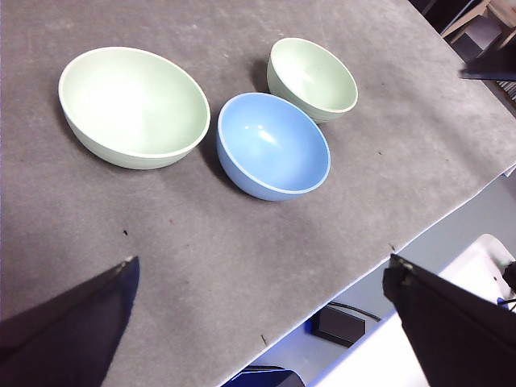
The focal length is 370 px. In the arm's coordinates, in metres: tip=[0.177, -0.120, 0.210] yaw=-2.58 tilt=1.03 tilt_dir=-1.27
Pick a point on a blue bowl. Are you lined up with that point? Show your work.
Blue bowl: at (273, 145)
Spot straight below the gripper: (162, 371)
Error right in the image ≈ 0.097 m
Error up in the image ≈ 0.264 m
Image right, in the arm's axes = (cos(yaw), sin(yaw)) = (cos(-2.58), sin(-2.58)) = (-0.846, -0.533)
Image up, in the arm's axes = (-sin(yaw), cos(yaw)) = (0.533, -0.846)
Move = error right × image right + error up × image up = 0.097 × (-0.846, -0.533) + 0.264 × (0.533, -0.846) = (0.059, -0.275) m
New position = tip + move = (0.177, -0.120) + (0.059, -0.275) = (0.236, -0.395) m
Length of the move = √(0.059² + (-0.275)²) = 0.281 m
Lined up (within 0.02 m)? 0.281 ≥ 0.02, so no
